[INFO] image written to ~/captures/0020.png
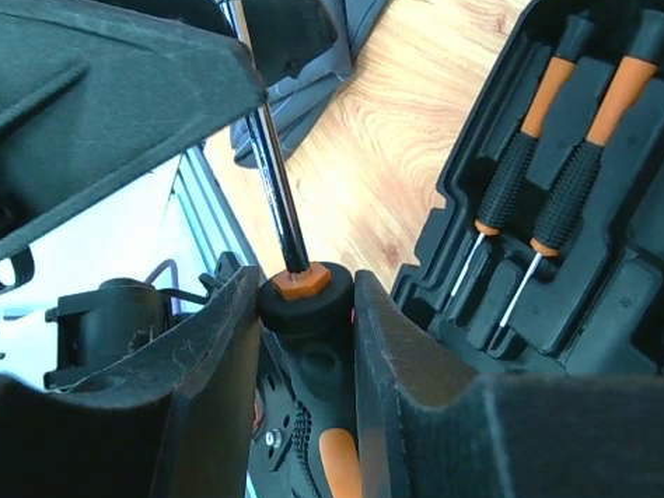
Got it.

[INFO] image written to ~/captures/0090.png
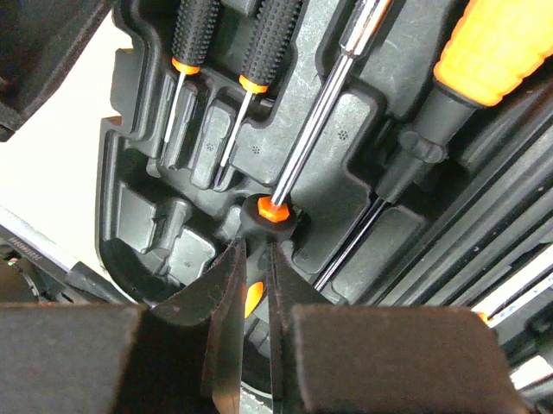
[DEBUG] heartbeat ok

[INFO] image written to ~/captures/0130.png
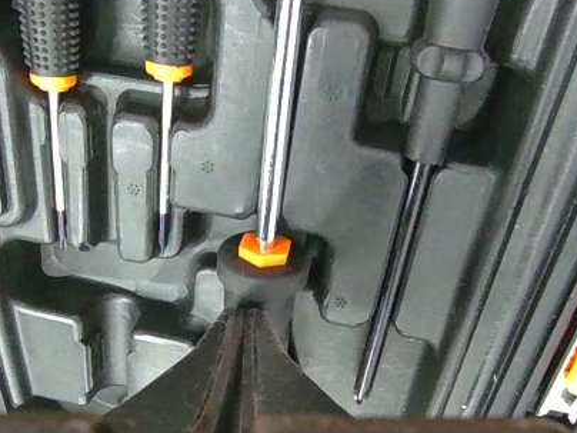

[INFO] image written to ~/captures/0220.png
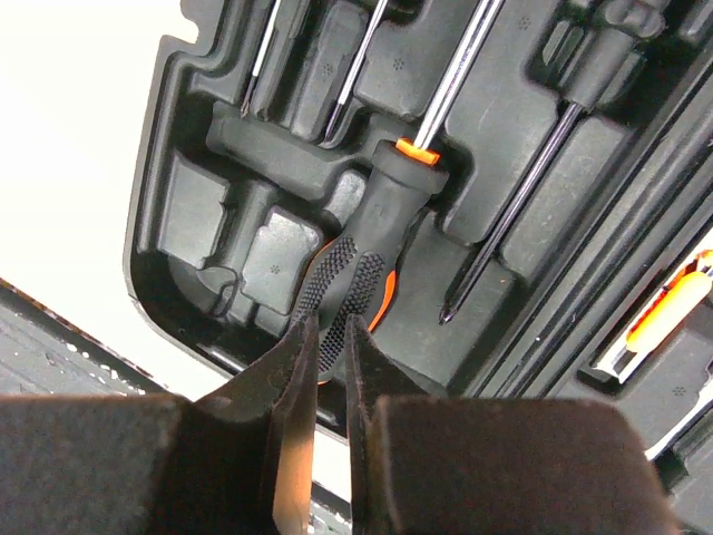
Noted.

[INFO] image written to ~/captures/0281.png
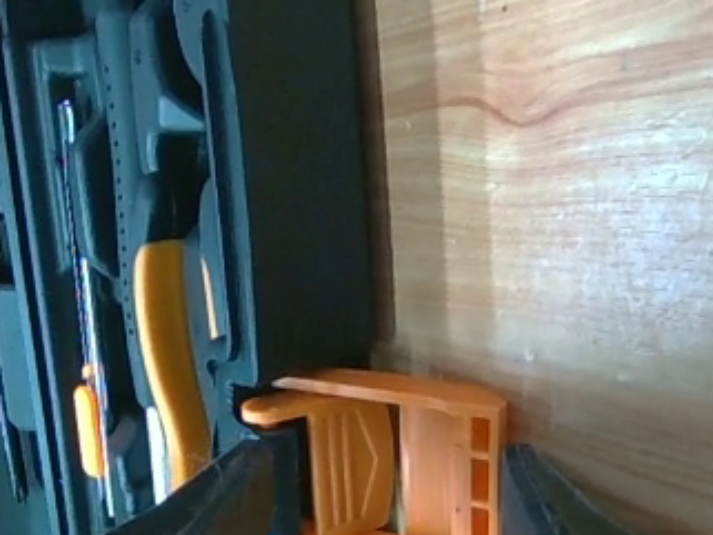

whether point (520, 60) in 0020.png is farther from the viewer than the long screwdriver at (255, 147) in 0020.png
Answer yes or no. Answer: Yes
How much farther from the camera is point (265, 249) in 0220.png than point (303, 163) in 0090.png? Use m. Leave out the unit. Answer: 0.026
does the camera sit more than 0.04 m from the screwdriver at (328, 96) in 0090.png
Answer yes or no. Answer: Yes
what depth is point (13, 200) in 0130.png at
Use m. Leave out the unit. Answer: 0.149
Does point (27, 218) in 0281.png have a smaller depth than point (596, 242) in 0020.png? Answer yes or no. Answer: No
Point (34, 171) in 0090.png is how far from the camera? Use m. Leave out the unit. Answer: 0.219
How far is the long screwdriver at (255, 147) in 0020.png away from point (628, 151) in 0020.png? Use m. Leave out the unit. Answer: 0.136
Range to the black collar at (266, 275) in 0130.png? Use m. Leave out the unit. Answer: 0.141
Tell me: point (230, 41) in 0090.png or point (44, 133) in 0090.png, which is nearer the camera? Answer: point (230, 41) in 0090.png
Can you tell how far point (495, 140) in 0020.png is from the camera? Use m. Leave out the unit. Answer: 0.235
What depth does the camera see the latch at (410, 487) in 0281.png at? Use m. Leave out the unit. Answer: 0.157
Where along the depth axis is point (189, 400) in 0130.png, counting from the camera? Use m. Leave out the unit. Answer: 0.083
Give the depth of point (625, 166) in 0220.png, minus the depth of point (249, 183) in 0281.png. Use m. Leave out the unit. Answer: -0.034
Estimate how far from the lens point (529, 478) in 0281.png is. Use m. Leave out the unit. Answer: 0.121
